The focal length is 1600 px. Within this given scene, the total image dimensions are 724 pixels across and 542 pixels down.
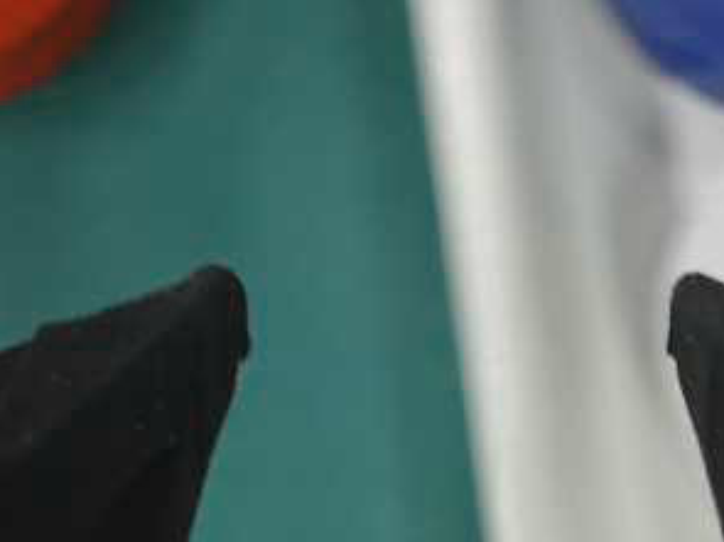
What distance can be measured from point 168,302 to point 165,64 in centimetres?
14.5

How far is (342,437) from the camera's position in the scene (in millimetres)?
260

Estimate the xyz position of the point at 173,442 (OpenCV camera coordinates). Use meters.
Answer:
(-0.016, 0.014, 0.134)

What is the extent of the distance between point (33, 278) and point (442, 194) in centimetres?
6.9

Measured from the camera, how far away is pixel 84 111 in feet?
0.91

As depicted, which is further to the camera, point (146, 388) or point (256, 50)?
point (256, 50)

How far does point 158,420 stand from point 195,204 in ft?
0.48

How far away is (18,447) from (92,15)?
18.0 centimetres

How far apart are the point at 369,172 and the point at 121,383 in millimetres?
156

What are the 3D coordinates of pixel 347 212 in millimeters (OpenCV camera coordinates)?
(-2, -10, 270)

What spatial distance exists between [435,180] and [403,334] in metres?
0.03

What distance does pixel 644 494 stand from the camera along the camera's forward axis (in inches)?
9.89

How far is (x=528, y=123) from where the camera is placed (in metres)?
0.26

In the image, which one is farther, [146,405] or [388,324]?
[388,324]

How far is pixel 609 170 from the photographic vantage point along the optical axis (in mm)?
267

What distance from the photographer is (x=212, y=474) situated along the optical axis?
260mm

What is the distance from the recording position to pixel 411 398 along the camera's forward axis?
0.856ft

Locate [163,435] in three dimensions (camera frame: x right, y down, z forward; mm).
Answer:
(-16, 13, 130)

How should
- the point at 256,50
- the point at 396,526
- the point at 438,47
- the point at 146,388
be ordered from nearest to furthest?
the point at 146,388, the point at 438,47, the point at 396,526, the point at 256,50

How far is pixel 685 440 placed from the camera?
0.25 m

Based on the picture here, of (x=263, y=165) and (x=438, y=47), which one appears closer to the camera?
(x=438, y=47)

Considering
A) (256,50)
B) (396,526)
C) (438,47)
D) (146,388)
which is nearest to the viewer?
(146,388)

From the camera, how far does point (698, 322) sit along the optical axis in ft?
0.47
